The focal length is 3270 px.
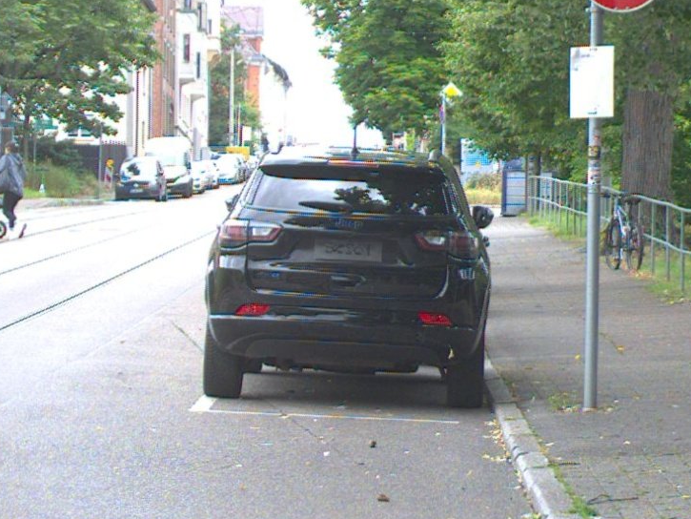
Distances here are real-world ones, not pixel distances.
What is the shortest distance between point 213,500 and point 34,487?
84 cm

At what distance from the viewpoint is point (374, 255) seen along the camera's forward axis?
2013 centimetres

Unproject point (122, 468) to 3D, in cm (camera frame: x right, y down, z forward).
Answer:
(-109, 101, 1595)

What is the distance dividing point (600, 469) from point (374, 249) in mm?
4253

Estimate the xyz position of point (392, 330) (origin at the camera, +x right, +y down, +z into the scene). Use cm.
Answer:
(29, 43, 2003)

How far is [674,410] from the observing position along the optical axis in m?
19.7

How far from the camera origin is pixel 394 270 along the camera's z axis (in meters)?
20.1

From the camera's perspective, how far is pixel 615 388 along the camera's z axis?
22.1 meters

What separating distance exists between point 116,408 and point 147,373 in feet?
10.7

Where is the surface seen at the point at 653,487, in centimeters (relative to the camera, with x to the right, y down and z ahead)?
(142, 105, 1504)

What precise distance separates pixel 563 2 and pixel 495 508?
2213 cm

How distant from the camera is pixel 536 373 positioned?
2423 centimetres

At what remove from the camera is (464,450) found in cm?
1771

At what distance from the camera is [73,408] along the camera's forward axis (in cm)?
1936

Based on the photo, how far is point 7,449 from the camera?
54.9 feet

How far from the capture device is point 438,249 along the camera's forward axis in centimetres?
2002
